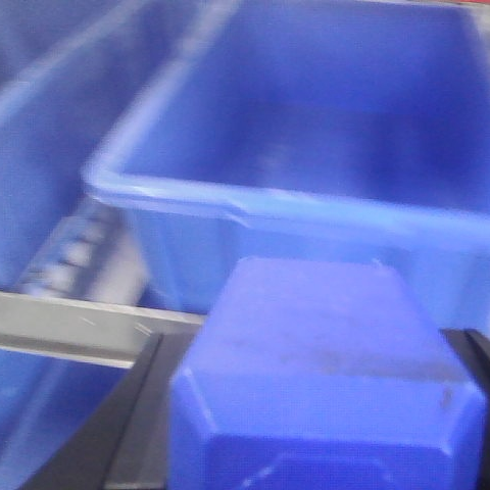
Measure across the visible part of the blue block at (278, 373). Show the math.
True size ≈ 4.2 cm
Opposite edges: (175, 373), (470, 373)
Size in pixels = 470 − 175 = 295 px
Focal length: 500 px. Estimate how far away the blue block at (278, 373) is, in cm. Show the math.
Distance = focal length × true size / size in pixels = 500 × 4.2 / 295 = 7.1 cm
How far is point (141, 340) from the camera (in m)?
0.508
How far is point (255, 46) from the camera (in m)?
0.760
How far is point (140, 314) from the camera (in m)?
0.488
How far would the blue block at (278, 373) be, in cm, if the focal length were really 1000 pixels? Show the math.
Distance = focal length × true size / size in pixels = 1000 × 4.2 / 295 = 14.2 cm
